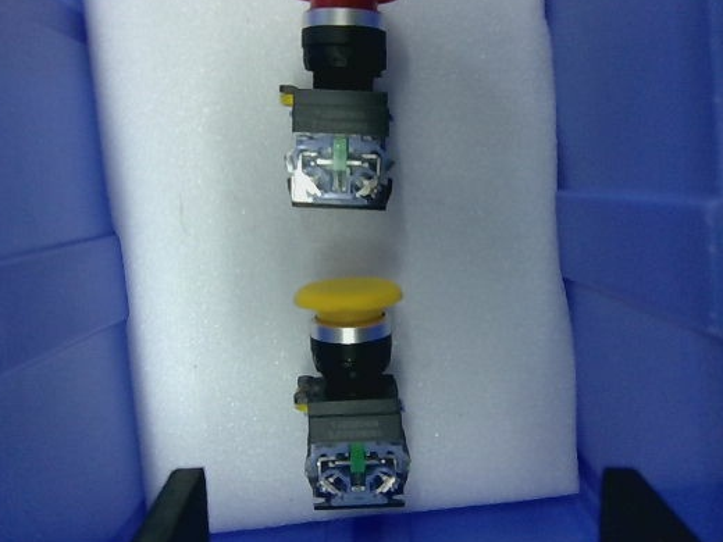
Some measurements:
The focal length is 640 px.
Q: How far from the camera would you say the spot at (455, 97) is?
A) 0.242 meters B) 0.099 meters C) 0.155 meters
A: A
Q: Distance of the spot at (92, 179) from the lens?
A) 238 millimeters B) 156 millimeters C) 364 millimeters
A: A
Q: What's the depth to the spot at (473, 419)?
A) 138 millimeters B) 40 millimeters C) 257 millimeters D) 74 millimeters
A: C
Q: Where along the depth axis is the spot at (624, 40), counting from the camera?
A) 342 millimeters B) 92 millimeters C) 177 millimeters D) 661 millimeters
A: C
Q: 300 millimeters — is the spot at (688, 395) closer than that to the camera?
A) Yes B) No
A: A
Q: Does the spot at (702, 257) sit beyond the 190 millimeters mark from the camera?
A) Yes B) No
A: B
